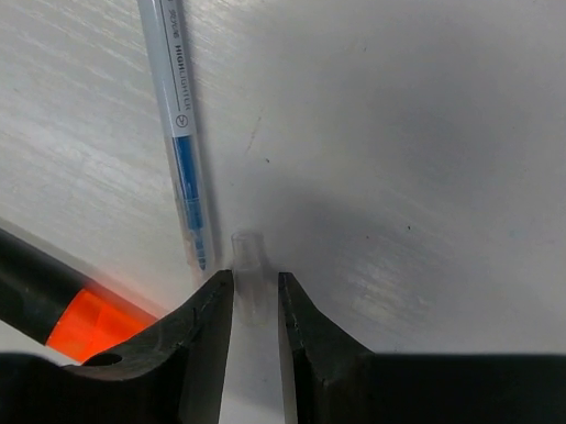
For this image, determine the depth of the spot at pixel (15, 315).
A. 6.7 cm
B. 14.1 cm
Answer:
B. 14.1 cm
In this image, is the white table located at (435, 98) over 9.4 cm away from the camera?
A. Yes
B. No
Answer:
A. Yes
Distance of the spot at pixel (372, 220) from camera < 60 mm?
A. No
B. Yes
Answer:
A. No
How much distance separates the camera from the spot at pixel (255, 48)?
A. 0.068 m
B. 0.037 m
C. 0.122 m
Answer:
C. 0.122 m
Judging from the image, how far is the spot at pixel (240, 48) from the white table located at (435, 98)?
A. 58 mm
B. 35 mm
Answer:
A. 58 mm
